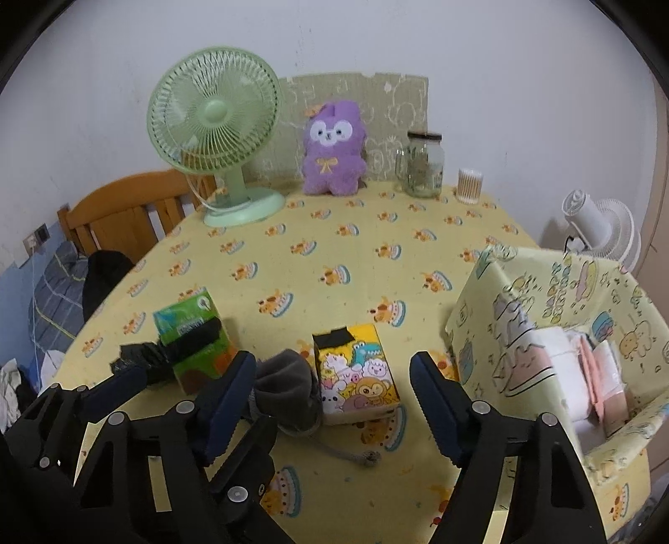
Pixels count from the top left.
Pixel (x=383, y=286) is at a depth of 11.0 in.
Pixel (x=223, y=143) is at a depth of 12.4 in.
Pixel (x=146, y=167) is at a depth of 22.6 in.
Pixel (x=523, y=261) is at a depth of 5.7 in.
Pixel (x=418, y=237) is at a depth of 14.2 in.
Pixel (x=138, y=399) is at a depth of 6.8 in.
